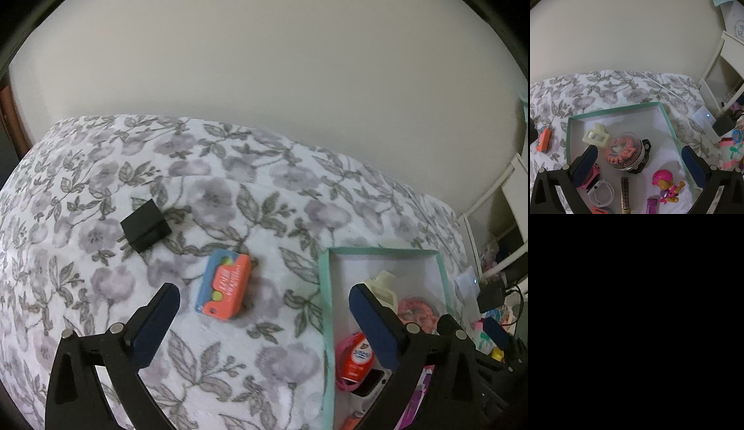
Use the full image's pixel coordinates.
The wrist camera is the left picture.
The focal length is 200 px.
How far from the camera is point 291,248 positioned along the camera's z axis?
246 millimetres

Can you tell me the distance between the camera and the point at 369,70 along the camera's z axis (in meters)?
0.232

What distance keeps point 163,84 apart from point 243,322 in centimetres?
46.4

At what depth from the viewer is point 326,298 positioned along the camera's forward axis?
0.197 metres

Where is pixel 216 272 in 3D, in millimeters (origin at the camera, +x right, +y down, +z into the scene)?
(-47, 45, 198)

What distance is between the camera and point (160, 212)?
8.27 inches

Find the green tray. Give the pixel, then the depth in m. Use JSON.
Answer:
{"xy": [325, 298], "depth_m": 0.200}

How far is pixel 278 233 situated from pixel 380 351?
0.196 meters

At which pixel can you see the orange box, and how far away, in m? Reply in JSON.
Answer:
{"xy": [224, 285], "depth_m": 0.191}

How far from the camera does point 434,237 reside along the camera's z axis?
0.303 m

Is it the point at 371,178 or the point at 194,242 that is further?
the point at 371,178

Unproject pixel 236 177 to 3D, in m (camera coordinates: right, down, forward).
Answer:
(-0.040, -0.074, 0.293)

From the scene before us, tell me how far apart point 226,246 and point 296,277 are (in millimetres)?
89

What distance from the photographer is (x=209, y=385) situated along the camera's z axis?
6.00 inches

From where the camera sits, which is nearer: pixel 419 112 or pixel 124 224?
pixel 124 224

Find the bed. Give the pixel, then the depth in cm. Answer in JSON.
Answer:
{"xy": [99, 172], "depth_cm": 26.4}

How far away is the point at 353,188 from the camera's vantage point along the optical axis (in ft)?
1.065

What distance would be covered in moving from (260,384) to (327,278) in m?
0.134

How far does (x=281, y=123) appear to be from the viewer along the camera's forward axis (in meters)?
0.355
